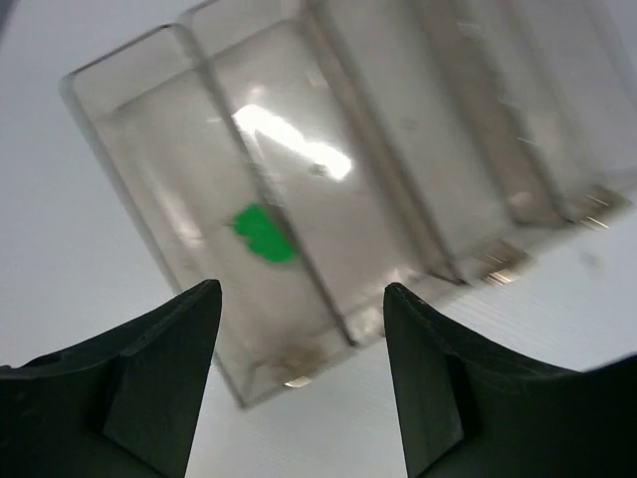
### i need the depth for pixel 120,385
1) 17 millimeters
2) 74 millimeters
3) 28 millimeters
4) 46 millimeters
2

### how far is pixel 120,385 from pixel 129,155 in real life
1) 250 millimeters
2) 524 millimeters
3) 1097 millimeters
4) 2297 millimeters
1

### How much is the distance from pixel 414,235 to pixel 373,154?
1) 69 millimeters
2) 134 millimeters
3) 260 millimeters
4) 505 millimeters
1

